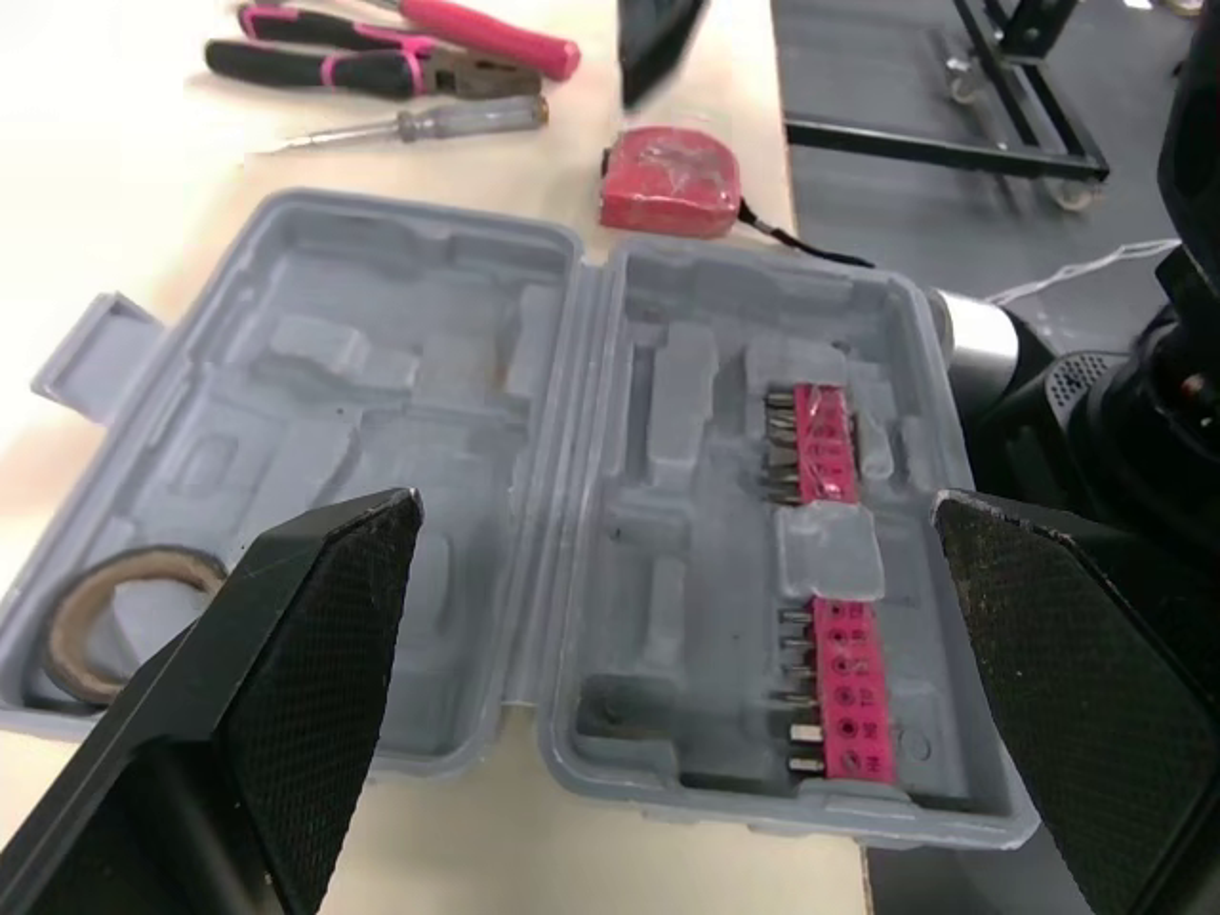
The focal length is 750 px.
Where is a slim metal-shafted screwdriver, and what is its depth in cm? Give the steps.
Location: (523, 113)
Edge pixels: (300, 135), (547, 110)
Apparent size = √((547 − 300)² + (135 − 110)²) = 248 px
Real size ≈ 11.1 cm
Distance = focal length × real size ÷ apparent size = 750 × 11.1 ÷ 248 = 33.6 cm
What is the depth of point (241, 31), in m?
0.380
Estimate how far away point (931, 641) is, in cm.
20.9
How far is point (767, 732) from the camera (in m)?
0.188
